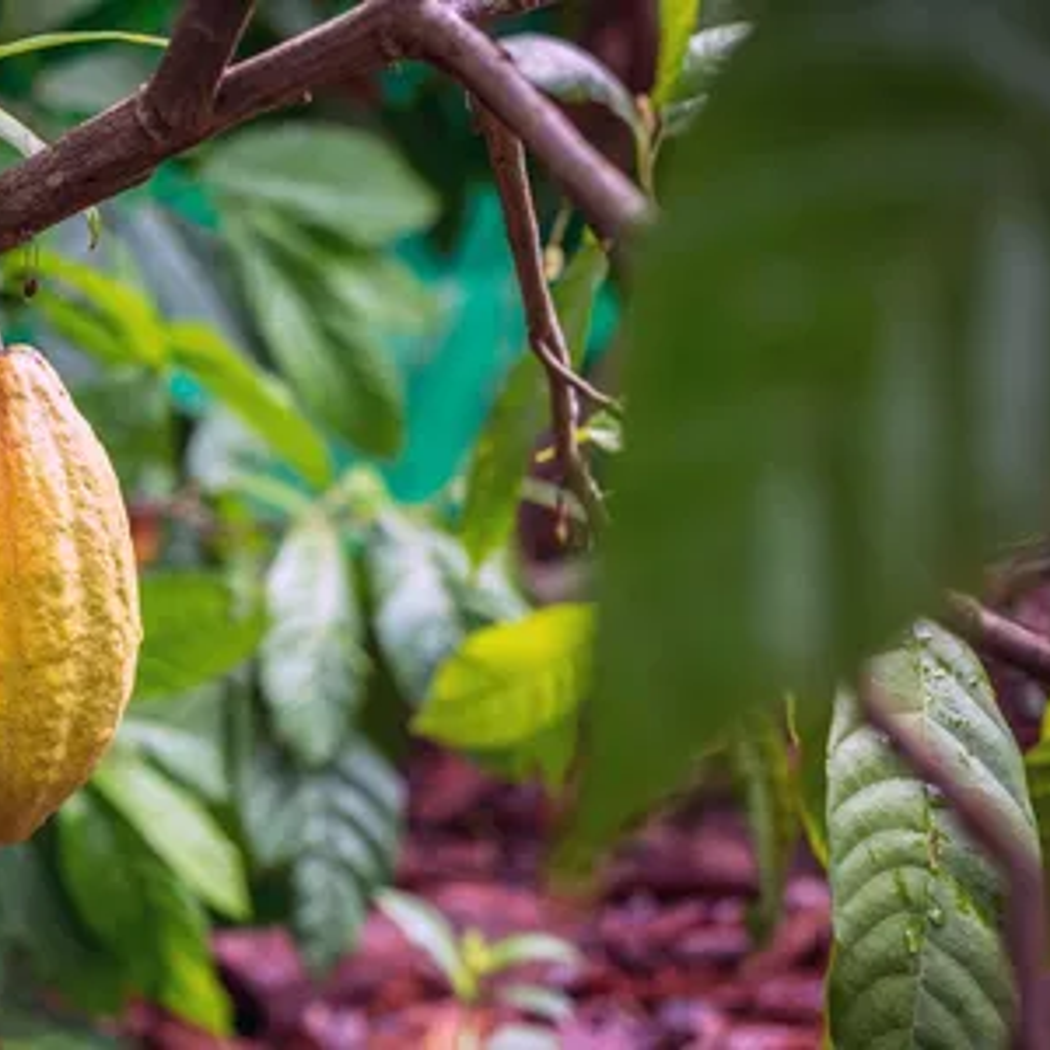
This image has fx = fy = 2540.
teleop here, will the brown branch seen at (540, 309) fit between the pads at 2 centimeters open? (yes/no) yes
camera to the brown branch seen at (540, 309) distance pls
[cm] Roughly 87 centimeters from the viewpoint.
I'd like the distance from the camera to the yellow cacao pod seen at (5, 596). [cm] Roughly 81 centimeters.
